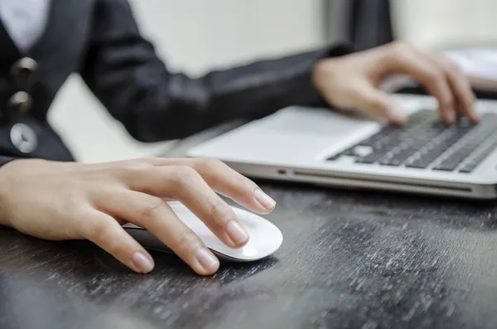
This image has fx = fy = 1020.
The white computer mouse appears at a camera distance of 59 cm.
